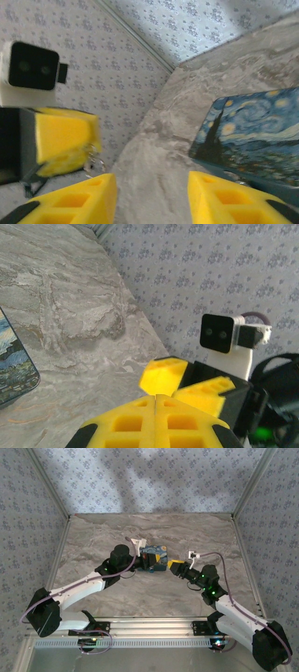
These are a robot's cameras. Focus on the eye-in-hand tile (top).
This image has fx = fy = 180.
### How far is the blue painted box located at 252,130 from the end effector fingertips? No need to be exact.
8 in

